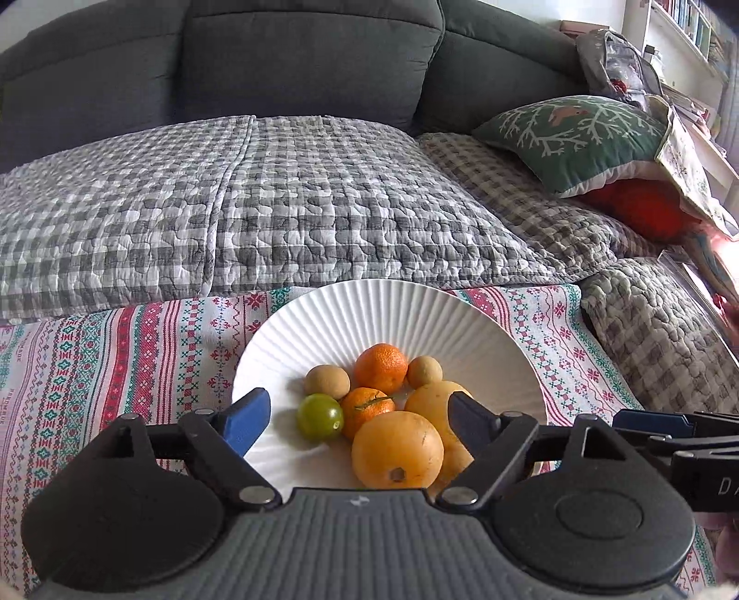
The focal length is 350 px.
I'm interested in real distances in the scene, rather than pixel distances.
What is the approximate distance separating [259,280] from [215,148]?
30.7 centimetres

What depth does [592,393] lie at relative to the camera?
26.6cm

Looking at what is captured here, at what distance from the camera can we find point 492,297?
318 millimetres

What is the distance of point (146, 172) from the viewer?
357mm

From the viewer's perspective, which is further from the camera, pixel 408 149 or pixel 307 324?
pixel 408 149

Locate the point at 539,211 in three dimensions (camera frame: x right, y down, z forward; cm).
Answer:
(25.3, -14.8, 42.2)

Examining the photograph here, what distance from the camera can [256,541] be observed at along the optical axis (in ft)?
0.15

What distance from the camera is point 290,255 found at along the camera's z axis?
1.026ft

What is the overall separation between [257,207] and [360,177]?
13.6 cm

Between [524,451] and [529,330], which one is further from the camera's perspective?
[529,330]

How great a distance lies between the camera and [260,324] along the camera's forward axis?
28.1 cm

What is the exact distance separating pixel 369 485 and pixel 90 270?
0.31 m

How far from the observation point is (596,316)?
1.051 ft

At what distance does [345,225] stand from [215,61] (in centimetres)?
58.8

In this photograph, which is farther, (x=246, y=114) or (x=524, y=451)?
(x=246, y=114)

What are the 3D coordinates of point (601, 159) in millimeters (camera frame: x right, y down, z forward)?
(353, -229, 371)

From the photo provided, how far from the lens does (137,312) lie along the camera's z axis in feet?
0.87

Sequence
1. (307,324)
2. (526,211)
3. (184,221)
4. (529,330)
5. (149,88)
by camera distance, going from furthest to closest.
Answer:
(149,88) → (526,211) → (529,330) → (184,221) → (307,324)

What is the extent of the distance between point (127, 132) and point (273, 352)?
2.335ft

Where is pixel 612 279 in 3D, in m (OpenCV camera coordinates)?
(0.301, -0.043, 0.326)

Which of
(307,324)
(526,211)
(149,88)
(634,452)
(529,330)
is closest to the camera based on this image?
(634,452)

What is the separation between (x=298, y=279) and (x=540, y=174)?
398 mm

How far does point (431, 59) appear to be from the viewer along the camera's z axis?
62.5 centimetres
